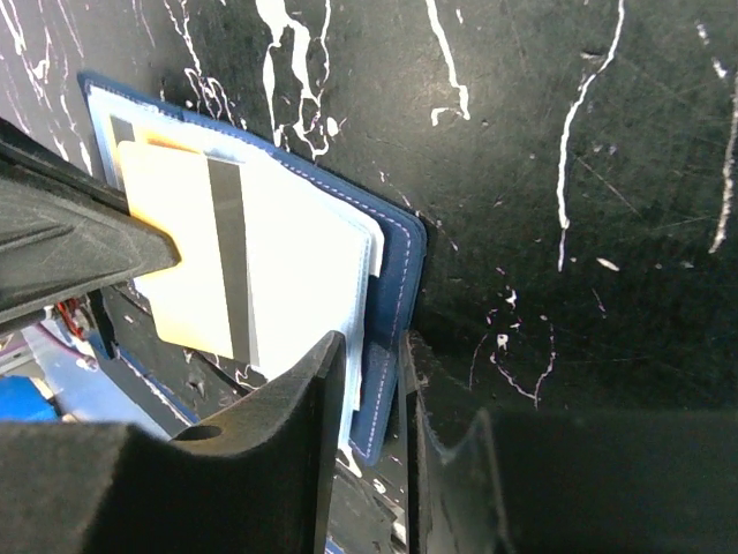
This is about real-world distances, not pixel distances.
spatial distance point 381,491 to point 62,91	10 in
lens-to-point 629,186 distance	4 in
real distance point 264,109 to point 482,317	4 in
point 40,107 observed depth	11 in
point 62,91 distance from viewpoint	10 in
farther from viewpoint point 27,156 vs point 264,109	point 27,156
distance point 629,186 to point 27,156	8 in
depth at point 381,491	8 in
